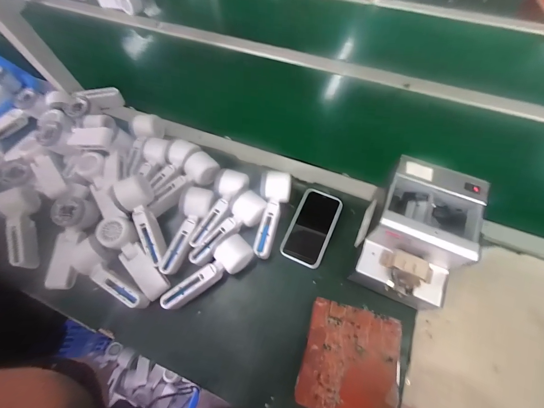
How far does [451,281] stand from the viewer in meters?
0.428

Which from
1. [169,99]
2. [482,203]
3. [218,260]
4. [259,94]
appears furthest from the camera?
[259,94]

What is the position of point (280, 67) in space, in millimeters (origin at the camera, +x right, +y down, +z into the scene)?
(37, -608, 1158)

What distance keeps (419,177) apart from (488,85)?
61.23 inches

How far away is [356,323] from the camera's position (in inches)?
15.38

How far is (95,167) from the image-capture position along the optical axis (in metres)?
0.506

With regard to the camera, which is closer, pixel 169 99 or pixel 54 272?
pixel 54 272

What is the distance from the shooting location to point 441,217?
42.0 centimetres

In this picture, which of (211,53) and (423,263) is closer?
(423,263)

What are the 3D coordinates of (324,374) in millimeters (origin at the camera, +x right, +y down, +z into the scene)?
(73, 238, 362)

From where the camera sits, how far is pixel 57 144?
19.95 inches

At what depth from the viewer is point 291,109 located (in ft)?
4.186

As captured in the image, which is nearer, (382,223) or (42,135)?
(382,223)

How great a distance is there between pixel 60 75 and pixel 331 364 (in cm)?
78.8

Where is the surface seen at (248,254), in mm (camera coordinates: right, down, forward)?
(-40, 86, 446)

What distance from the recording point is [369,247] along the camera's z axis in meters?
0.397

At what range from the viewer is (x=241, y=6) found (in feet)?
3.523

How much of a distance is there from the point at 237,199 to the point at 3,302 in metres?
0.412

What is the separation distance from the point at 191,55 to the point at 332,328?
970 mm

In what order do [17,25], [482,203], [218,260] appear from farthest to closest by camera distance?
[17,25], [218,260], [482,203]

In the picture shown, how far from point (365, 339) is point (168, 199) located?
416mm

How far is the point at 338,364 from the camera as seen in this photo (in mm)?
367

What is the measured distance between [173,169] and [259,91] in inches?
31.44
